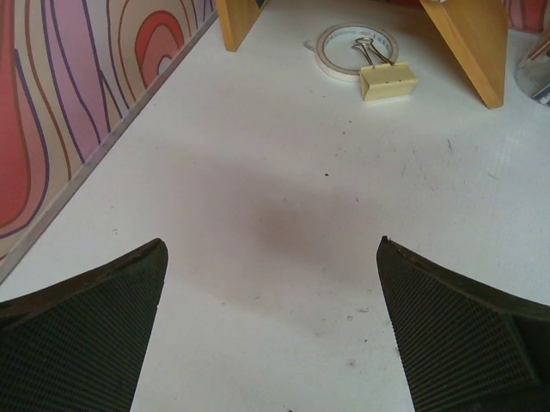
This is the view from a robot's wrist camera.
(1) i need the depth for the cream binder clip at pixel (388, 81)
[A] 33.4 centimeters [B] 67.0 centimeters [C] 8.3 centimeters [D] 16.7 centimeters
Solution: [A]
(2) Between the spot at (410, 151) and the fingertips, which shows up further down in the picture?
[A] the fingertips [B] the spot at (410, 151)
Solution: [A]
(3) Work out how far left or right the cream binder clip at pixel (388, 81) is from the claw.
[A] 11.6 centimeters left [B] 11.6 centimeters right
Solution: [B]
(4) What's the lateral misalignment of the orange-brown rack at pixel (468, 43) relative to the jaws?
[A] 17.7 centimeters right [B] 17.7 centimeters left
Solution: [A]
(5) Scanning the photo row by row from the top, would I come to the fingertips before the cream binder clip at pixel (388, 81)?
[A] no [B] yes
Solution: [A]
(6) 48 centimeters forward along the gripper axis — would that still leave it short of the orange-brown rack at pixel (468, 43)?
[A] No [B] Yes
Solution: [A]
